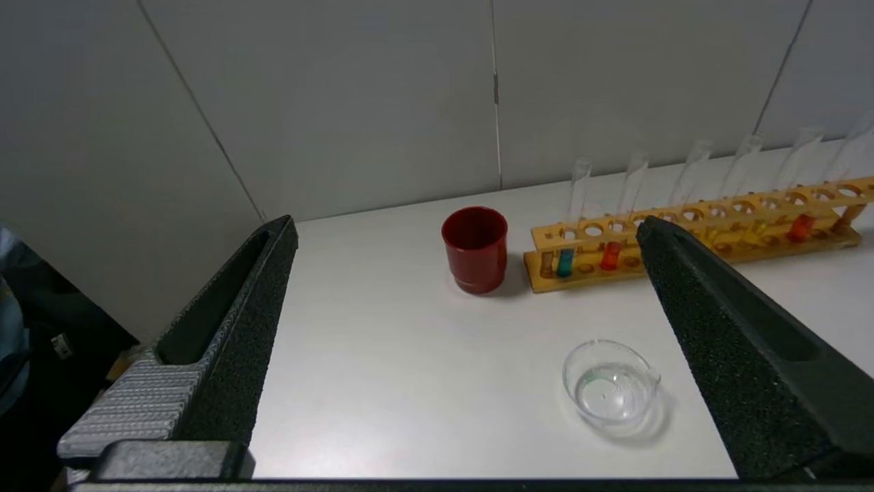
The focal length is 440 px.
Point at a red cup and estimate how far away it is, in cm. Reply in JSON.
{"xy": [474, 226], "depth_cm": 58.6}
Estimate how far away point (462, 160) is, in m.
0.693
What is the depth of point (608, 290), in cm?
54.8
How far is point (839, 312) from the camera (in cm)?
48.4
